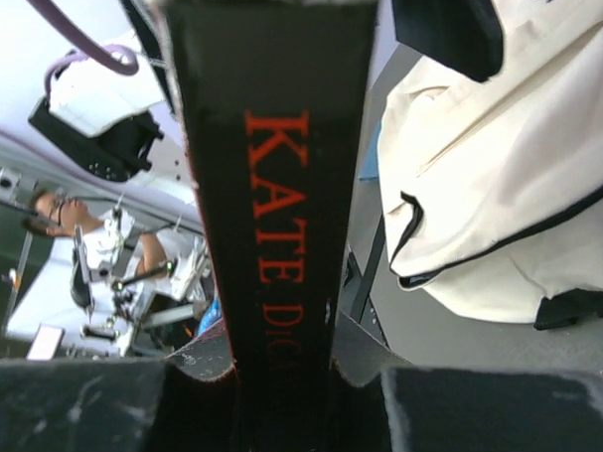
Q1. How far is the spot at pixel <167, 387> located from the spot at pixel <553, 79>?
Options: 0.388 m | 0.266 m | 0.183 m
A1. 0.388 m

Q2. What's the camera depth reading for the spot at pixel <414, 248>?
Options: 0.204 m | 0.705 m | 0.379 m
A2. 0.379 m

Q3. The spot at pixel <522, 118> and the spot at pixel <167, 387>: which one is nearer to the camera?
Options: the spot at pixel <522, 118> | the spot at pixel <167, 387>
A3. the spot at pixel <167, 387>

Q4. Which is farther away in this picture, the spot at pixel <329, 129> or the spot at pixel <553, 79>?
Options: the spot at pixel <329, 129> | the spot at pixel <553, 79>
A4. the spot at pixel <553, 79>

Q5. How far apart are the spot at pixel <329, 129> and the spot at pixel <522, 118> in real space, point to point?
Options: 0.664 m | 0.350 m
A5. 0.350 m

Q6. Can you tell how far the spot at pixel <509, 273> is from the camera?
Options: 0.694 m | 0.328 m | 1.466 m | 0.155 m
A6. 0.328 m

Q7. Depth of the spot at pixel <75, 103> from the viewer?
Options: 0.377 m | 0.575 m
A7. 0.377 m

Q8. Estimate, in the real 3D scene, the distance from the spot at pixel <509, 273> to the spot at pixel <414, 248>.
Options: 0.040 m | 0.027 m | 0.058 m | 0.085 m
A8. 0.085 m

